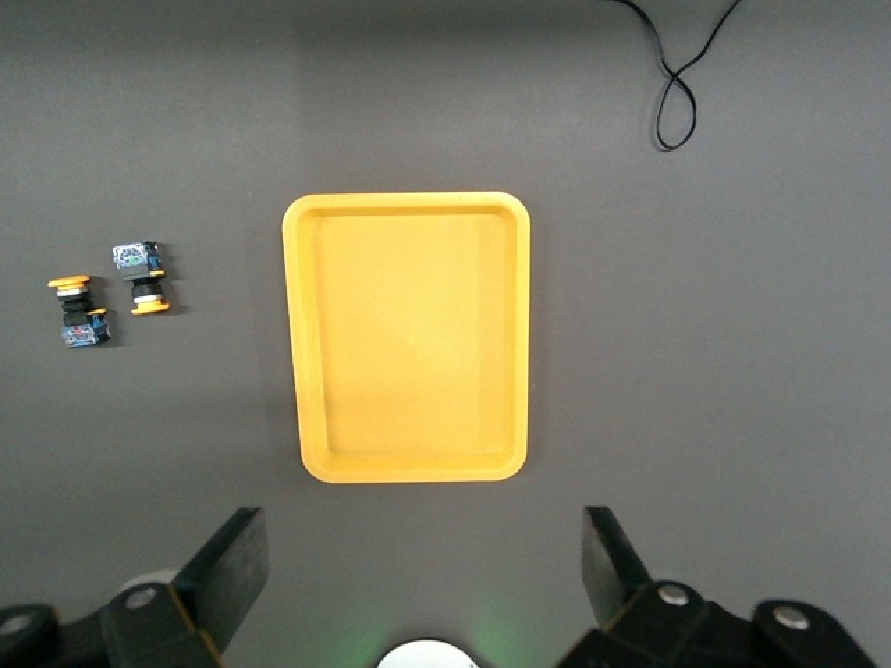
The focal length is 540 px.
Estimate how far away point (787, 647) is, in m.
0.089
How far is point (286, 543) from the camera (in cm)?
69.5
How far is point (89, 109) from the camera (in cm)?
58.0
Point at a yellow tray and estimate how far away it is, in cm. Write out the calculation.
Position in the image: (409, 284)
Edges: (405, 193), (410, 480)
Size in the image = √((410 - 405)² + (480 - 193)²) = 287 px
True size ≈ 33.5 cm
Distance = focal length × true size / size in the image = 540 × 33.5 / 287 = 63.0 cm
